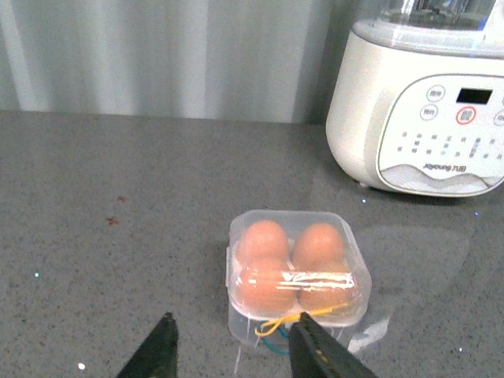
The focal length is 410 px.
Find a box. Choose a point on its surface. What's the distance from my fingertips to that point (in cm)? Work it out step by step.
Where the fingertips would meet: pixel (229, 328), depth ~ 10.2 cm
Box: pixel (293, 261), depth ~ 30.3 cm
Ahead = object depth - fingertip depth = 30.3 - 10.2 = 20.1 cm
Right of the fingertips ~ 6.5 cm
Down from the fingertips ~ -0.7 cm
Straight-line distance = sqrt(ahead**2 + right**2 + down**2) = sqrt(20.1**2 + 6.5**2 + (-0.7)**2) = 21.1 cm
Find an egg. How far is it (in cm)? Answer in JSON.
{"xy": [263, 240], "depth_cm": 32.0}
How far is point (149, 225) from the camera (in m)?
0.435
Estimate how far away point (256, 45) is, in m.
0.641
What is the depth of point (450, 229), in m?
0.449
